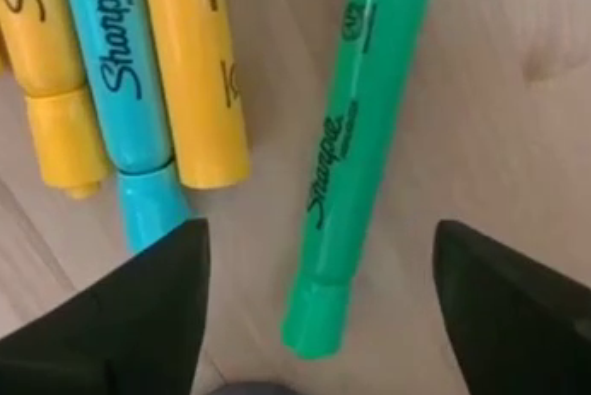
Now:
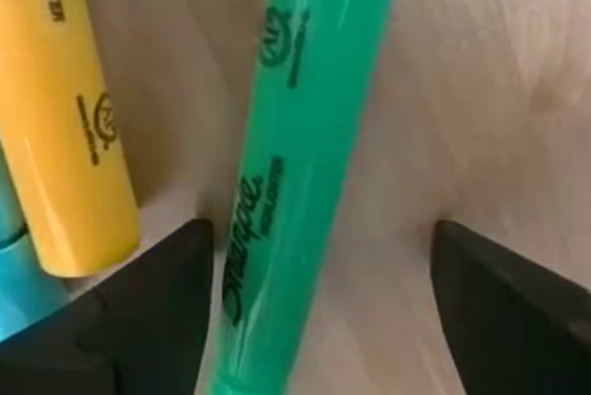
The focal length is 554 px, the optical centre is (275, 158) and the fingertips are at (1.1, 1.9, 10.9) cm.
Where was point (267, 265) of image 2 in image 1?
[343, 183]
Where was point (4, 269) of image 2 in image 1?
[155, 186]
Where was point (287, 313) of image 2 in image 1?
[353, 227]
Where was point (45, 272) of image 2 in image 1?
[183, 188]
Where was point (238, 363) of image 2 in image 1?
[317, 261]
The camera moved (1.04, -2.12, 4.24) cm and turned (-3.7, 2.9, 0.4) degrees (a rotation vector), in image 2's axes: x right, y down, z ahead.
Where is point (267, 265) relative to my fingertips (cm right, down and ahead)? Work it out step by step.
Same point in image 1: (343, 183)
Lens distortion: small
With the camera's turn undone = (343, 183) rotated by (3.7, -2.9, -0.4) degrees = (315, 147)
Shift in y = 147 − 265 = -118 px
Pixels from centre = 147 − 158 = -11 px
Depth = (focal length × move down − pixels from centre × move ahead) / shift = (554 × (-2.12) − (-11) × 4.24) / (-118) = (-1174.48 − (-46.64)) / (-118) = -1127.84 / (-118) = 9.6 cm
Right of the camera = (x − centre x) × depth / focal length = (267 − 275) × 9.6 / 554 = -0.1 cm
Down from the camera = (y − centre y) × depth / focal length = (265 − 158) × 9.6 / 554 = 1.9 cm
Offset = (right, down, depth) − fingertips = (-0.1, 1.9, 9.6) − (1.1, 1.9, 10.9) = (-1.2, 0.0, -1.3) cm
Would the fingertips close on that exact spot? yes
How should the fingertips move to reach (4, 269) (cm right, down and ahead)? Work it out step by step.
Same point in image 1: (155, 186)
Lens distortion: small
With the camera's turn undone = (155, 186) rotated by (3.7, -2.9, -0.4) degrees = (126, 151)
Shift in x = 126 − 4 = 122 px
Pixels from centre = 126 − 275 = -149 px
Depth = (focal length × move right − pixels from centre × move ahead) / shift = (554 × 1.04 − (-149) × 4.24) / 122 = (576.16 − (-631.76)) / 122 = 1207.92 / 122 = 9.9 cm
Right of the camera = (x − centre x) × depth / focal length = (4 − 275) × 9.9 / 554 = -4.8 cm
Down from the camera = (y − centre y) × depth / focal length = (269 − 158) × 9.9 / 554 = 2.0 cm
Offset = (right, down, depth) − fingertips = (-4.8, 2.0, 9.9) − (1.1, 1.9, 10.9) = (-5.9, 0.1, -1.0) cm
Would the fingertips close on that exact spot? no
